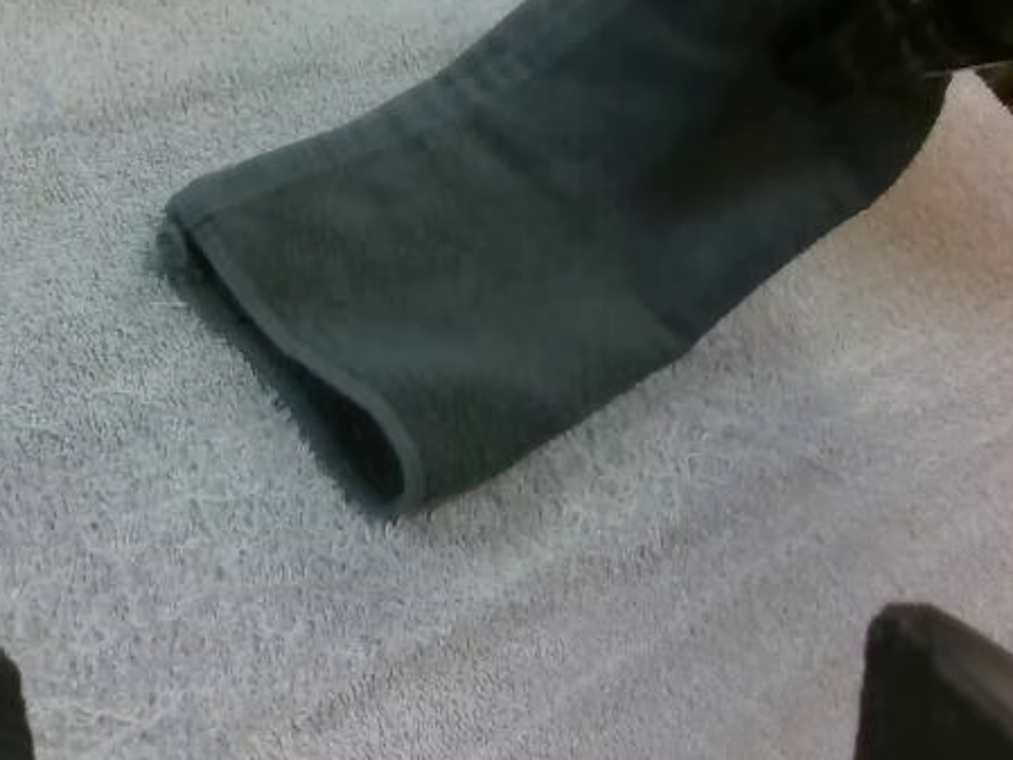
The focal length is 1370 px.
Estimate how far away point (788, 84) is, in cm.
44.3
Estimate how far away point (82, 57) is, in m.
0.416
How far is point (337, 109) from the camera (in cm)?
44.9
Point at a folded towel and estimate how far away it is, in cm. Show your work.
Position in the image: (551, 274)
Edges: (479, 43), (676, 358)
Size in pixels = √((676 − 479)² + (358 − 43)²) = 372 px
True size ≈ 12.4 cm
Distance from the camera = focal length × true size / size in pixels = 1370 × 12.4 / 372 = 45.7 cm
